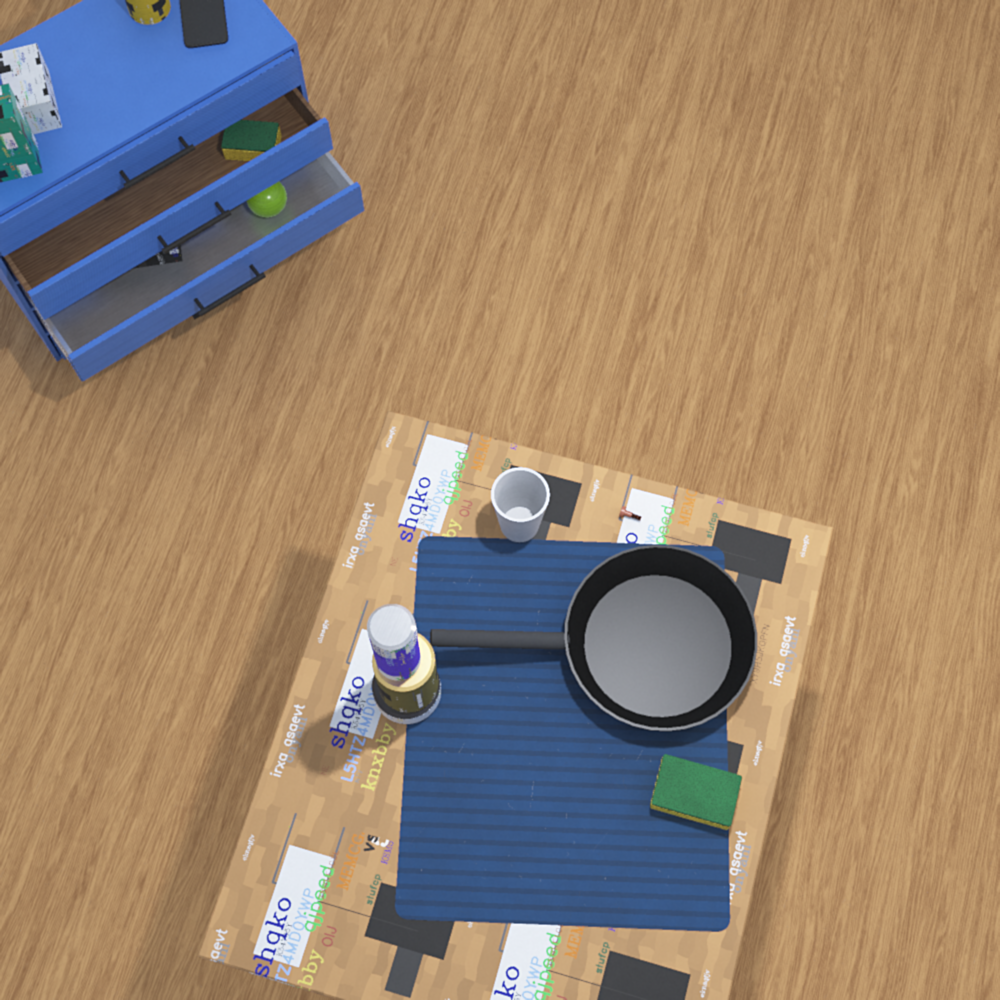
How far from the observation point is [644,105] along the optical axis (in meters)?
3.188

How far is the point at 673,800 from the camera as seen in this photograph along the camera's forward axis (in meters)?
1.823

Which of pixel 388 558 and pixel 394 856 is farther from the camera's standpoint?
pixel 388 558

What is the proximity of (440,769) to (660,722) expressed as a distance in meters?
0.277

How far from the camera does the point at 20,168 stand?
2522 mm

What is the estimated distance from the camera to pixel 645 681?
6.239ft

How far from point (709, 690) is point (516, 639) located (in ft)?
0.829

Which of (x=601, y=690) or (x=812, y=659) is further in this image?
(x=812, y=659)

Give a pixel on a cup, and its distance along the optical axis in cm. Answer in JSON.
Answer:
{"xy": [520, 502], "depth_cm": 197.8}

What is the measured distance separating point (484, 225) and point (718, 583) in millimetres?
1370

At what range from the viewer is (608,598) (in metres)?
1.942

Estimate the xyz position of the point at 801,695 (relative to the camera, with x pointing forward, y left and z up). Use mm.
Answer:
(2717, -541, -351)

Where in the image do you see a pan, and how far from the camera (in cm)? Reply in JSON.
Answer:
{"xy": [648, 637], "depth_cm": 192.3}

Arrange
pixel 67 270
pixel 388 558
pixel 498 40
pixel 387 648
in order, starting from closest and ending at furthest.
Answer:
pixel 387 648 < pixel 388 558 < pixel 67 270 < pixel 498 40

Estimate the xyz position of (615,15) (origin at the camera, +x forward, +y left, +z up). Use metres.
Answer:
(3.275, -0.250, 1.048)

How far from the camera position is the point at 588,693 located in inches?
73.00

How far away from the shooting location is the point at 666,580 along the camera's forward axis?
1951mm

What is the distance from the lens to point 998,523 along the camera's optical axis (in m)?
2.838

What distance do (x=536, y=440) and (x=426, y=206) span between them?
22.38 inches
